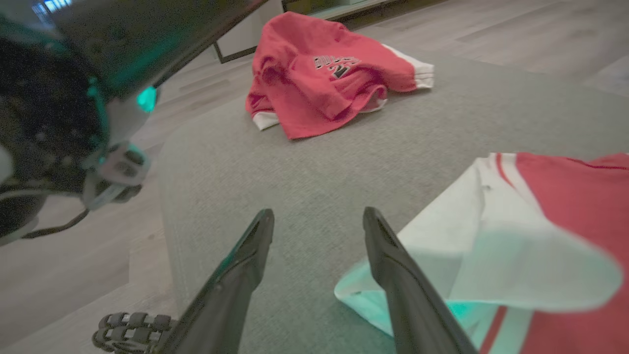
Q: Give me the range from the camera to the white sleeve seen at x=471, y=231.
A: 144 mm
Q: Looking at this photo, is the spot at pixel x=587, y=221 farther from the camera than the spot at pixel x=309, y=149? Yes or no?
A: no
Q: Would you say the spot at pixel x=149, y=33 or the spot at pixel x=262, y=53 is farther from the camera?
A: the spot at pixel x=262, y=53
